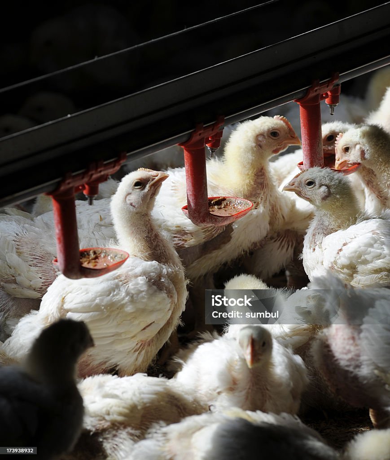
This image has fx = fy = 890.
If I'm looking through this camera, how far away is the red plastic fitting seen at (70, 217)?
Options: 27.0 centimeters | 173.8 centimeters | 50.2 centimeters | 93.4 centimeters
93.4 centimeters
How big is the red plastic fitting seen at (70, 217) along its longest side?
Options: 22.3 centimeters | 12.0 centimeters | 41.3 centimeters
12.0 centimeters
